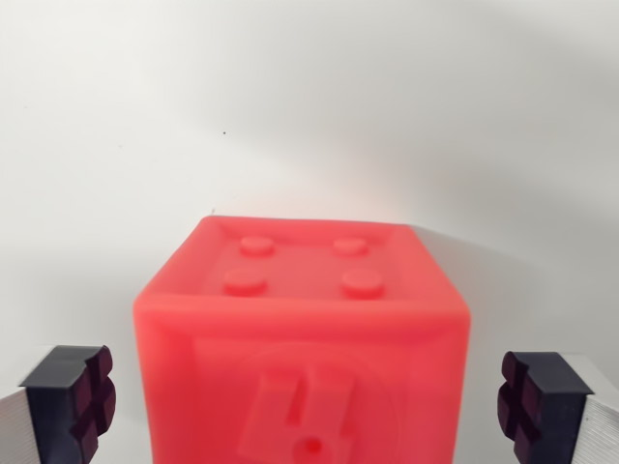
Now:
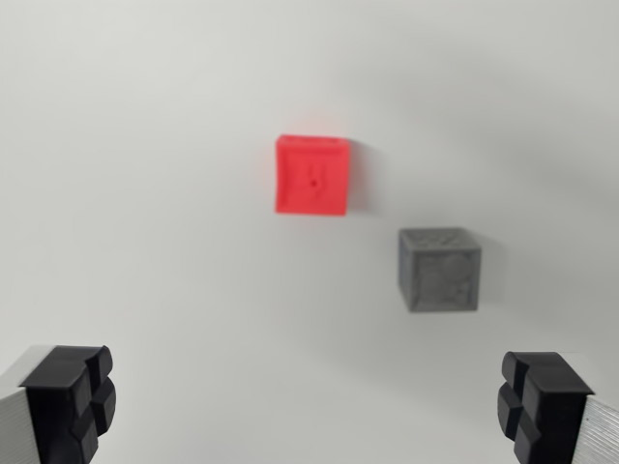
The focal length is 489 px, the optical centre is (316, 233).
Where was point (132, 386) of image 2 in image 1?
out of view
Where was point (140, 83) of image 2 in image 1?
out of view
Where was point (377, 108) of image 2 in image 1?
[519, 131]
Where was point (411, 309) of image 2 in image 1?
out of view
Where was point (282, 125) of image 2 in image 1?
[209, 187]
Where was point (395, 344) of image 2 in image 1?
out of view
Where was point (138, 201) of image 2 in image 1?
out of view
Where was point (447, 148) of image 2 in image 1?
out of view
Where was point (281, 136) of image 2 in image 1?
[205, 226]
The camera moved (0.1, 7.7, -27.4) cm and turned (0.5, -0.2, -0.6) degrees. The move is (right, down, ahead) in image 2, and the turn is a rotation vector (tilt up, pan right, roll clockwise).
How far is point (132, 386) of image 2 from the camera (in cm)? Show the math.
In image 1: out of view, so can't triangulate
Estimated depth: about 46.4 cm
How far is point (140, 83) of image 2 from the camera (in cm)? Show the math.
In image 1: out of view, so can't triangulate
Estimated depth: about 39.0 cm
